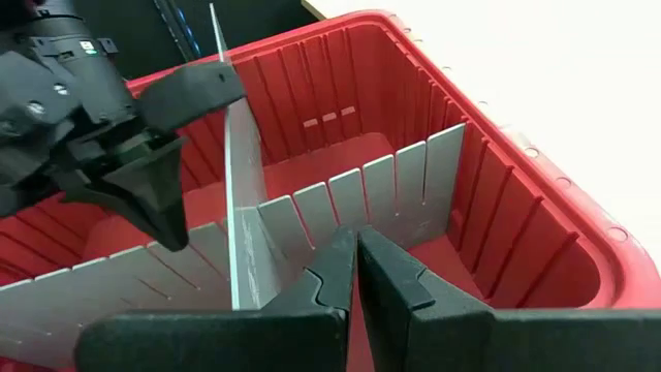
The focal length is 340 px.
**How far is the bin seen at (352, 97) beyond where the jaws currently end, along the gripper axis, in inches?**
17.1 inches or so.

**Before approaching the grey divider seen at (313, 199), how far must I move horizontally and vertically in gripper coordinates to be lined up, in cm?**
It's 2.0 centimeters left and 6.1 centimeters down.

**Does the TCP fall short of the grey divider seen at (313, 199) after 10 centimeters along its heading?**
yes

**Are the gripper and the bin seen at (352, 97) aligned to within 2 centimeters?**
no

